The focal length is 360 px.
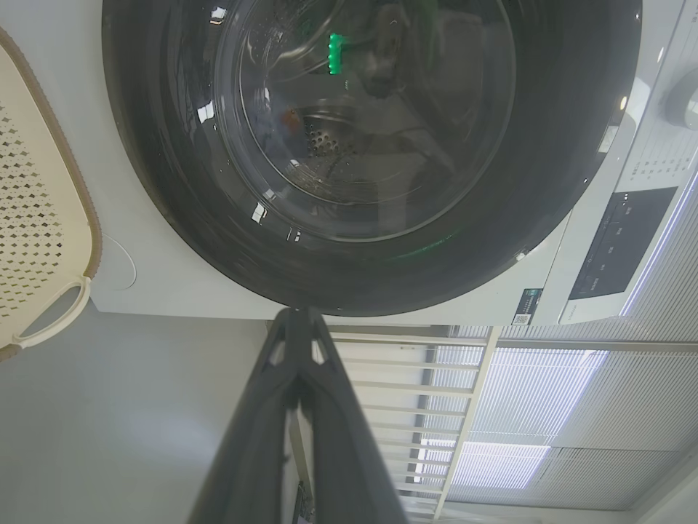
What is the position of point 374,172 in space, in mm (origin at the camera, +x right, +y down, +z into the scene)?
(30, -105, 419)

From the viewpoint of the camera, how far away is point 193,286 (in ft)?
1.617

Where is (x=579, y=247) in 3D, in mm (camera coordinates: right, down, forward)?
(255, -16, 417)

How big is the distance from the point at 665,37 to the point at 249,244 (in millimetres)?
424

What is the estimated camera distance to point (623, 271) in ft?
1.438

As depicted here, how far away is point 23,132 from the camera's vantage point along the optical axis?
33.2cm

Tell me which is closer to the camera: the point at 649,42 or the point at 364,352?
the point at 649,42

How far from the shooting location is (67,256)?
395 mm

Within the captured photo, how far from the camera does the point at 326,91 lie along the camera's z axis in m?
0.379

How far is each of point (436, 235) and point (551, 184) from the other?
11.7cm

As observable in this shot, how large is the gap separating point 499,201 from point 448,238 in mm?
62

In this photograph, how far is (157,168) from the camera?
13.59 inches

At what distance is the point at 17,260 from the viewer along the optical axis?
38.7cm

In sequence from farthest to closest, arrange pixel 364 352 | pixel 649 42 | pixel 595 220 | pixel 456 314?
pixel 364 352 > pixel 456 314 > pixel 595 220 > pixel 649 42

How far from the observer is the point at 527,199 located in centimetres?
36.3

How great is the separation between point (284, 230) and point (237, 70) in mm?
178

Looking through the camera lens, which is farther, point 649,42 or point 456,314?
point 456,314

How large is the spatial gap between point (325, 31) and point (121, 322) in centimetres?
60.0

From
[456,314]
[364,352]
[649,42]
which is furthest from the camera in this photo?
[364,352]

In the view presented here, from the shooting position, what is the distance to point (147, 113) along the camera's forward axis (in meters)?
0.318

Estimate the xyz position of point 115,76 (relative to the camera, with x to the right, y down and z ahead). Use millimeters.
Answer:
(-216, -173, 299)

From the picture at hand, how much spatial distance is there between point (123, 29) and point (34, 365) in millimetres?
451

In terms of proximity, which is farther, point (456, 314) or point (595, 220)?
point (456, 314)
